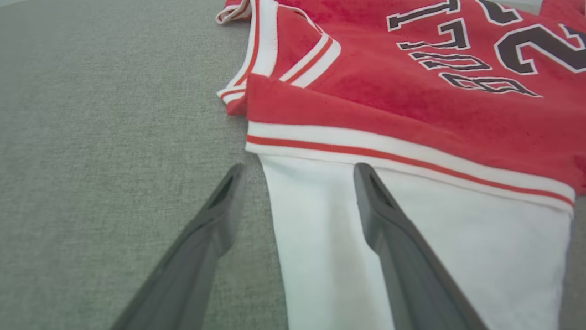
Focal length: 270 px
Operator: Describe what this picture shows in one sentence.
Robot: Two dark gripper fingers reach toward a red jersey with white trim and black-and-white lettering, with white fabric showing below its edge, laid out on a grey surface.
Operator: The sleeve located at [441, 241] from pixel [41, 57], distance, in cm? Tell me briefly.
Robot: Roughly 28.7 cm.
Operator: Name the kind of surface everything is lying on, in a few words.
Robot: a grey fabric-like surface
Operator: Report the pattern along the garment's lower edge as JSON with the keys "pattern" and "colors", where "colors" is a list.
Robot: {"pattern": "stripes", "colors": ["white", "red"]}
